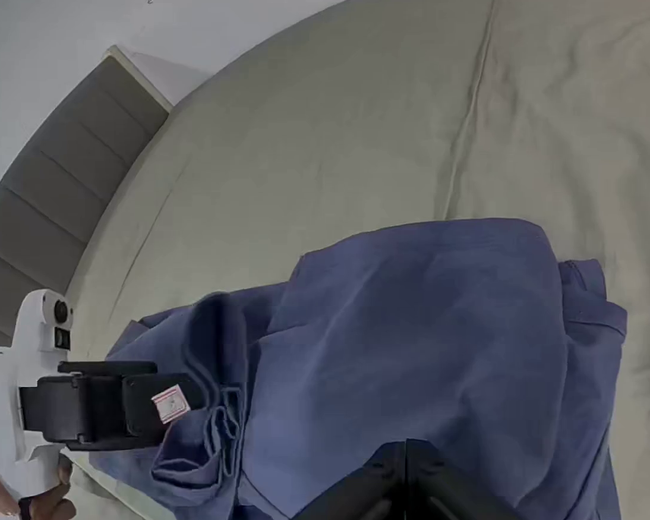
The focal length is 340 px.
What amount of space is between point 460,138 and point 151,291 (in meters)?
0.38

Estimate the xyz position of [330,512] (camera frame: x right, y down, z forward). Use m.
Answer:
(-0.002, 0.055, 0.061)

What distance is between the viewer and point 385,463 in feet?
0.27

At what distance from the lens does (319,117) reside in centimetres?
38.4

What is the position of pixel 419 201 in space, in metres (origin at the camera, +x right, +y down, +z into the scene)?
(0.065, -0.042, 0.230)

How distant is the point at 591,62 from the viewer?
21.9cm

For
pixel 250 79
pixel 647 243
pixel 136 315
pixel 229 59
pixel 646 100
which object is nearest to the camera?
pixel 647 243

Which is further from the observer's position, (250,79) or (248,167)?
(250,79)

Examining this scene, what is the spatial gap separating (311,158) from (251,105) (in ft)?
0.99

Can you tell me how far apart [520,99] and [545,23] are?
192mm

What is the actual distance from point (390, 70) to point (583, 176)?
0.28 metres

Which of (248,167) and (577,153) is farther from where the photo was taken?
(248,167)

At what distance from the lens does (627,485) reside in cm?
8.0

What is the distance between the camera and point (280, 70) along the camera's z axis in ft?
1.99

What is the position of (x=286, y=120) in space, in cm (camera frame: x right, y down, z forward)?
(-5.6, -18.4, 42.9)

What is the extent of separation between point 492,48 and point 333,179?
0.775 feet

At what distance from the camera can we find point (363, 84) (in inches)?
14.96

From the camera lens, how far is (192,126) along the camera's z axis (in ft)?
2.41

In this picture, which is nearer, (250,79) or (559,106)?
(559,106)

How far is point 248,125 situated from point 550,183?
0.44m

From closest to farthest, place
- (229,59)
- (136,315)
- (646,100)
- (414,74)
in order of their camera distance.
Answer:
(646,100)
(414,74)
(136,315)
(229,59)

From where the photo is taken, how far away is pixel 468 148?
9.17 inches

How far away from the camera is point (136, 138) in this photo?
3.472 ft
